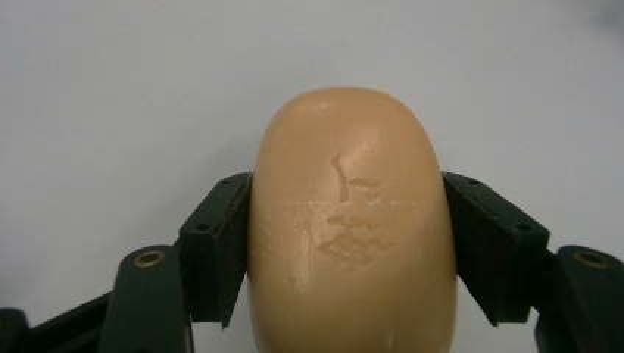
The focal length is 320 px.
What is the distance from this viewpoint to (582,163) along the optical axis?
167mm

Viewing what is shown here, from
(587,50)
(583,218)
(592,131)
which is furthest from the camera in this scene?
(587,50)

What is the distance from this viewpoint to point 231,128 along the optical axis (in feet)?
0.577

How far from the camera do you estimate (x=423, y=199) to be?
84 mm

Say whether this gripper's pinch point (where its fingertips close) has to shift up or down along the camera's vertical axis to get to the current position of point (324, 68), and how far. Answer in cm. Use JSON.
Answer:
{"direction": "up", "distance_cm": 7.4}

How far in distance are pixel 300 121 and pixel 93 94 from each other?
0.523 feet

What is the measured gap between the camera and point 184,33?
0.687ft

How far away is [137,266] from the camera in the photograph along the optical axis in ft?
0.208

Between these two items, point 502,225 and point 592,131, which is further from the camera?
point 592,131

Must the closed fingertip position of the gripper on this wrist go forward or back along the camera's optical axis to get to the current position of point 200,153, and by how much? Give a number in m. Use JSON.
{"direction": "forward", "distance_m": 0.055}

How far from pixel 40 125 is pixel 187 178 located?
9.5cm

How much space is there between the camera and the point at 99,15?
0.217 m

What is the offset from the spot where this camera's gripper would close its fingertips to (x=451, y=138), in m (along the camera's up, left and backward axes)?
(0.028, -0.066, -0.060)

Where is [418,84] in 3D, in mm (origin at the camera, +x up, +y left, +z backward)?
(55, -64, -190)

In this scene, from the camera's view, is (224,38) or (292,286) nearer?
(292,286)

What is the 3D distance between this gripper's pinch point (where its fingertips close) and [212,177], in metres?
0.078

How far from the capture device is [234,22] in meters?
0.214

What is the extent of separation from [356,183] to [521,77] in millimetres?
172

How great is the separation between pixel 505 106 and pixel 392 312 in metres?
0.162

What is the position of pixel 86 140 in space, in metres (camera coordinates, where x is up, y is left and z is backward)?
(0.020, 0.123, -0.172)

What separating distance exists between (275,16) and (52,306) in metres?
0.202

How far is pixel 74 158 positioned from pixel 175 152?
0.054 meters

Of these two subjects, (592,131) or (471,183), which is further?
(592,131)

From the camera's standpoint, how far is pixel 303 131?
91 millimetres

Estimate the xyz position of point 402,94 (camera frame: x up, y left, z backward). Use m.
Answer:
(0.048, -0.053, -0.187)

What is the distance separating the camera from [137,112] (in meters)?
0.181

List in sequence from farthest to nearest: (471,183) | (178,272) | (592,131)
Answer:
(592,131)
(471,183)
(178,272)
